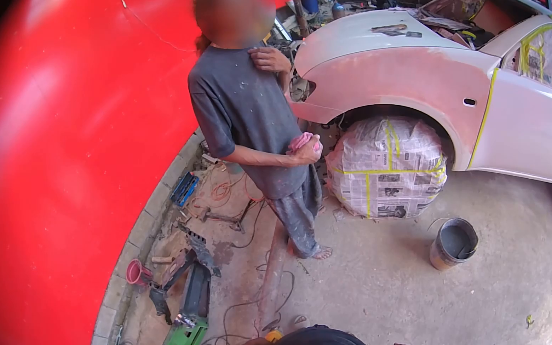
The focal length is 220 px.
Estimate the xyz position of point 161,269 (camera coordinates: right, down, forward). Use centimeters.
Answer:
(-119.5, 95.5, 183.9)

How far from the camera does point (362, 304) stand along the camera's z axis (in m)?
1.18

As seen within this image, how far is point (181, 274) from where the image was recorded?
5.306ft

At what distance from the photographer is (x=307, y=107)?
3.801ft

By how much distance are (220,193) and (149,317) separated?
157.8cm

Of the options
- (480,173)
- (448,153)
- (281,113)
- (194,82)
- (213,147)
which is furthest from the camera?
(480,173)

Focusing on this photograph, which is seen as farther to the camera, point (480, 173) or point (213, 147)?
point (480, 173)

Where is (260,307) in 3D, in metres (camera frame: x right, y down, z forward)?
(-0.107, 0.842, 1.165)

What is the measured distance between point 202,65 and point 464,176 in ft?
7.04

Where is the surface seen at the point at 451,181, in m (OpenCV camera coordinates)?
(1.562, 0.034, 1.464)

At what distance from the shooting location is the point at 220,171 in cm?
255.6

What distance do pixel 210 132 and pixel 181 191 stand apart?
209.7cm

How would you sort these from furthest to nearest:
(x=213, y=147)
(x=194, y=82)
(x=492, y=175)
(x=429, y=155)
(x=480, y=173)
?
(x=480, y=173)
(x=492, y=175)
(x=429, y=155)
(x=213, y=147)
(x=194, y=82)

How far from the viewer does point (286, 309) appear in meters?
1.33

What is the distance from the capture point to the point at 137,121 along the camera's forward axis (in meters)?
1.92

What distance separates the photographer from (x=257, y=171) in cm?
92.4

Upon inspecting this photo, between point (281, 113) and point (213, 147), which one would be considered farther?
point (281, 113)

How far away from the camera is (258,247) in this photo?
5.827 ft

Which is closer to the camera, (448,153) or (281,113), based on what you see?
(281,113)

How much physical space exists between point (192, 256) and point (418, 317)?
1.75 meters

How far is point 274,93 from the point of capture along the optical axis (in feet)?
2.54

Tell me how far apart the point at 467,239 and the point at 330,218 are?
1124mm

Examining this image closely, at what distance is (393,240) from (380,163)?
69.0 centimetres
